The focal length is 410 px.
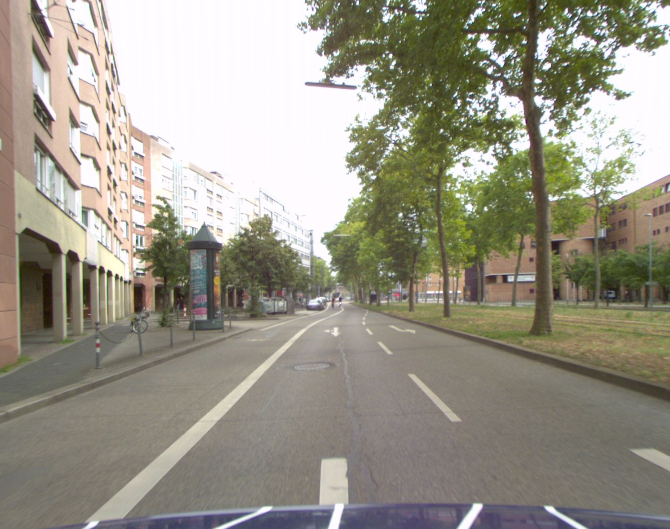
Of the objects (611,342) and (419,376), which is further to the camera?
(611,342)

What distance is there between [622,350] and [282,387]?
830 centimetres

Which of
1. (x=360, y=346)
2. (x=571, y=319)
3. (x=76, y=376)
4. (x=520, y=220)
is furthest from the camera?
(x=520, y=220)

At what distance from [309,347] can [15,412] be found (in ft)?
28.5

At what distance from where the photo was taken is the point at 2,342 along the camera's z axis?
883 cm

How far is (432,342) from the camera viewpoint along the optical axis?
46.0ft

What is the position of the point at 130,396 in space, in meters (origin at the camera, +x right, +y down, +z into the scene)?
(-3.74, 2.43, 7.35)

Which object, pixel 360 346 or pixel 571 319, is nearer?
pixel 360 346

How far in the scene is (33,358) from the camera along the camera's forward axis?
37.3 feet

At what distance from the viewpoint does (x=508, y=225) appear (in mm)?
38819

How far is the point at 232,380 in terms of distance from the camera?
27.7 feet

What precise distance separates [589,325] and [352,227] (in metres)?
40.3

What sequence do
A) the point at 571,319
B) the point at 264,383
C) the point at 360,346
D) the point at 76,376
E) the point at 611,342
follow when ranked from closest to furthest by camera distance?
the point at 264,383, the point at 76,376, the point at 611,342, the point at 360,346, the point at 571,319

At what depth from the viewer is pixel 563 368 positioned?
309 inches

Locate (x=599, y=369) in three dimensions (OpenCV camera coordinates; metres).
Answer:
(4.85, 1.94, 7.28)

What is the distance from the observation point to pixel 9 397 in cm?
691

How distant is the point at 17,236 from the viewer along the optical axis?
10.3 metres

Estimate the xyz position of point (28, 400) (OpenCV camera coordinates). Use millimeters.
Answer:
(-5194, 2313, 6826)

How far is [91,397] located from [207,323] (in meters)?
12.4

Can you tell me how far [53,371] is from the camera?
30.8 ft

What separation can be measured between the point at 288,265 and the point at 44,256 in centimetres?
2859

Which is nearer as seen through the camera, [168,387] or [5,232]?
[168,387]

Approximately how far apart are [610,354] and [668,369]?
186 cm
